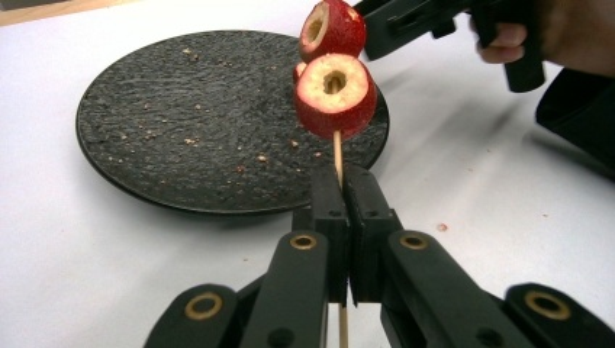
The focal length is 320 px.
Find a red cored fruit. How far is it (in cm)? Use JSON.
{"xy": [335, 93], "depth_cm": 9.8}
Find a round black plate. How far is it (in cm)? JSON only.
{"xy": [195, 139], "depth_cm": 20.7}
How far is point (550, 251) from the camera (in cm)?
18.8
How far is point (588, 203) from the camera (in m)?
0.219
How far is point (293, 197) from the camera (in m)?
0.170
